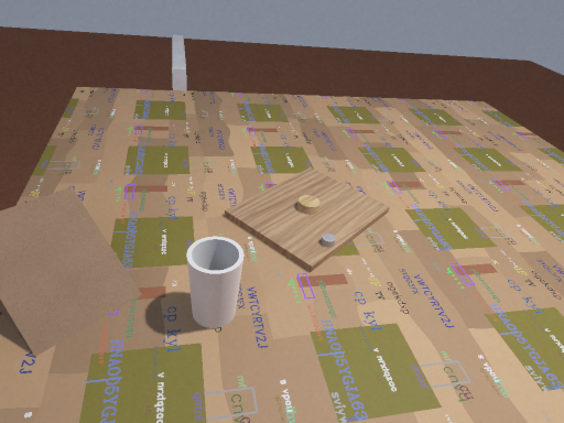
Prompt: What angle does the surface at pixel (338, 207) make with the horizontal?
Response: 0 degrees

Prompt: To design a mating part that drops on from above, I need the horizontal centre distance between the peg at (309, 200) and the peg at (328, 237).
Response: 3.5 inches

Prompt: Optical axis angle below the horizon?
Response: 35 degrees

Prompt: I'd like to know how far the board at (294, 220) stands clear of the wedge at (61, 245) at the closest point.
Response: 7.2 inches

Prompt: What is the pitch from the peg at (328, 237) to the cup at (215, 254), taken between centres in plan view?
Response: 7.7 inches

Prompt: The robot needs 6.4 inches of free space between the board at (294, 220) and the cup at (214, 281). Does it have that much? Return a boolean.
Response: false

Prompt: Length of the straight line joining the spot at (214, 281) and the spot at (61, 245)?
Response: 7.8 inches

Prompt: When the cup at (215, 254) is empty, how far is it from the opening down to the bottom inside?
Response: 3.2 inches

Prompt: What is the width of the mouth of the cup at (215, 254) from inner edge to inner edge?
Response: 2.0 inches

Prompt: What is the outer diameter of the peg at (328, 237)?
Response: 0.8 inches

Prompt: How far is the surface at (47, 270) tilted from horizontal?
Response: 31 degrees

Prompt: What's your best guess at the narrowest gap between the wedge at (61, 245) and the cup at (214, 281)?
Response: 2.5 inches

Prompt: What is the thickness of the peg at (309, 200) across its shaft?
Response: 1.3 inches

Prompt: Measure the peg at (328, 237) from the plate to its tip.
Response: 0.4 inches

